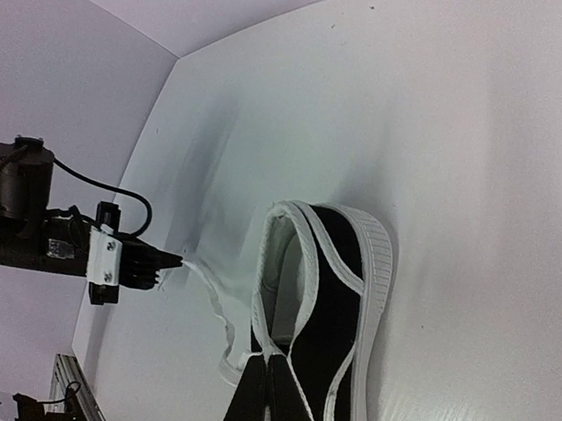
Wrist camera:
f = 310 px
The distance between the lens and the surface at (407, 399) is 6.5 inches.
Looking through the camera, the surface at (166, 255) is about 12.8 inches away.
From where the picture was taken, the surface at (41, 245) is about 9.1 inches away.
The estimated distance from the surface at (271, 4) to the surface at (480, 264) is 18.1 inches.
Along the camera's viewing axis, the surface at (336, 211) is 7.5 inches out.
